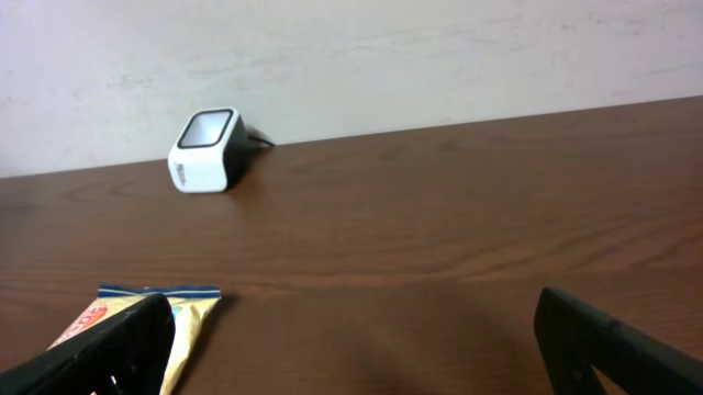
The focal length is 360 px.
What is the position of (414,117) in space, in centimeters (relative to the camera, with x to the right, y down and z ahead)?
(10.8, -12.7, 58.1)

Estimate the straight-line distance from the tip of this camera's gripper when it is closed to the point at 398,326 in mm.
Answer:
200

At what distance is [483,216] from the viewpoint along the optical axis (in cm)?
37.6

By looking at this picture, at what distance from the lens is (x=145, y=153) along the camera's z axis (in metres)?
0.643

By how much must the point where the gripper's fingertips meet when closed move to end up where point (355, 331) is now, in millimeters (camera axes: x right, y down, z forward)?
(6, 72, 185)

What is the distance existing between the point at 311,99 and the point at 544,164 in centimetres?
35.1

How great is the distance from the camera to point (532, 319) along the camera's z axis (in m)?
0.265

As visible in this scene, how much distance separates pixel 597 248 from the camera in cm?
31.6

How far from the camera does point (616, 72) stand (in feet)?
1.740

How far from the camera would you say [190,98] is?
1.916 feet

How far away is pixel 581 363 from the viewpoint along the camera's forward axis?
8.2cm

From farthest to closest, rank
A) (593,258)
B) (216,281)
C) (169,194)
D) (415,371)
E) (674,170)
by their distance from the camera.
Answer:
(169,194) → (674,170) → (216,281) → (593,258) → (415,371)

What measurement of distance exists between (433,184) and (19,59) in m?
0.676

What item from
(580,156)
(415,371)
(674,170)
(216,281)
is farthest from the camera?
(580,156)

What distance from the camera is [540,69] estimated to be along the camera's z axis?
20.97 inches

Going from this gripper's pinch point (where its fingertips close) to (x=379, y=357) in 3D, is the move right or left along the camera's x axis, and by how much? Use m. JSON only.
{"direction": "right", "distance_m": 0.023}

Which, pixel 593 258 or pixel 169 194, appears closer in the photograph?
pixel 593 258

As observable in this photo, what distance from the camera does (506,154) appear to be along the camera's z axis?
0.480 meters

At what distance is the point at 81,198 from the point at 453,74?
613 mm

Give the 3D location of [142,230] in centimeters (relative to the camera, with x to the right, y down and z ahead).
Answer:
(-26.3, 4.5, 45.2)

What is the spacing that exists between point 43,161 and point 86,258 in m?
0.388

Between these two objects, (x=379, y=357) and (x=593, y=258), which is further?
(x=593, y=258)

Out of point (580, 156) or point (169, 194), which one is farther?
point (169, 194)

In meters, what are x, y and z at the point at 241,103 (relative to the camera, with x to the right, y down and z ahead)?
(-0.176, -0.151, 0.584)

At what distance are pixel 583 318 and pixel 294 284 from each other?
0.282 m

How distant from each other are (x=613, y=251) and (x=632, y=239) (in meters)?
0.027

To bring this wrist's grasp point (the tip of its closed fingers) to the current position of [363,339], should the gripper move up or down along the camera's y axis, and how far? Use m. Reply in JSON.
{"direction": "down", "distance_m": 0.075}
